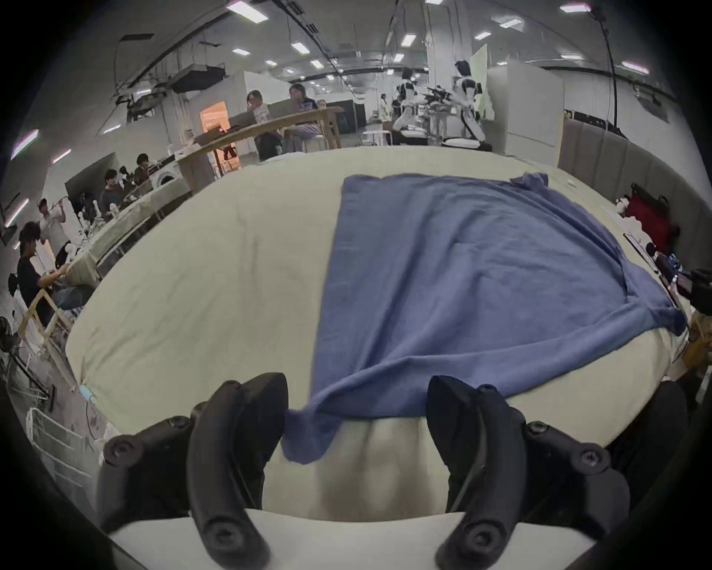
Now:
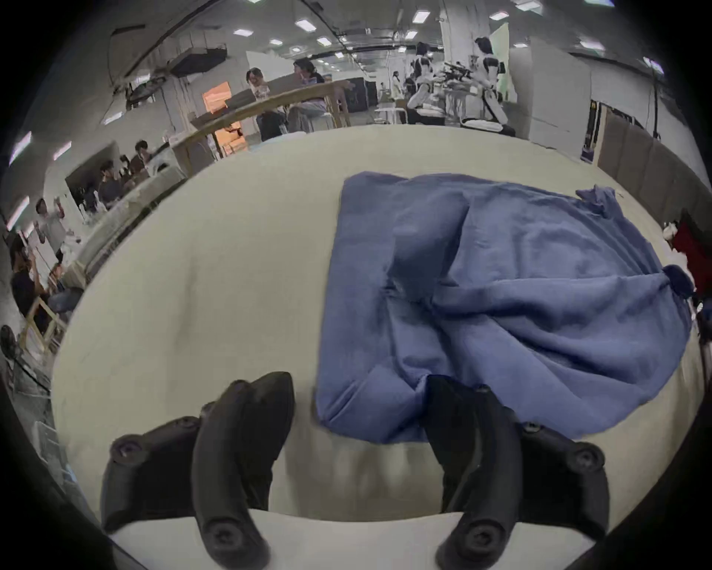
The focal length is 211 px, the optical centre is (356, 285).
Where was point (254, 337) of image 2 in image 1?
[305, 235]
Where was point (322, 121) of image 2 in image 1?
[314, 143]
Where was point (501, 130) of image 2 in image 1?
[478, 147]
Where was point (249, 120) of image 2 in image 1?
[246, 140]
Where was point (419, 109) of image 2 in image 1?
[404, 131]
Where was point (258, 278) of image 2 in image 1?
[301, 219]
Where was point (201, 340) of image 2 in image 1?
[270, 242]
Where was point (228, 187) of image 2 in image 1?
[255, 187]
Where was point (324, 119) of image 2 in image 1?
[317, 141]
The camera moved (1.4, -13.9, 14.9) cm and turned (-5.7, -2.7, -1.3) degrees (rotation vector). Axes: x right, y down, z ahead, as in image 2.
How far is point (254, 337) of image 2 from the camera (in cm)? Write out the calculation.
Match in image 1: (305, 235)
Lens distortion: too large to triangulate
Depth ≈ 13.6 cm
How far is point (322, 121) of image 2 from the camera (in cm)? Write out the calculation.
Match in image 1: (314, 143)
Lens distortion: too large to triangulate
Depth ≈ 193.4 cm
